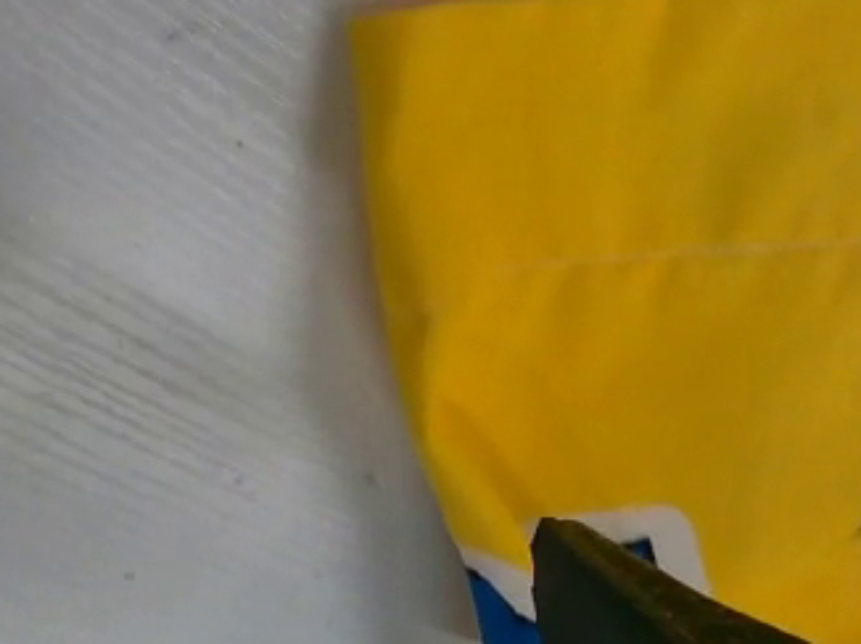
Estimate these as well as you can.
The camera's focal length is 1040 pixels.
**Question:** fingertips to the placemat seen at column 706, row 281 under 3.8 centimetres? (Y/N)
**Answer:** N

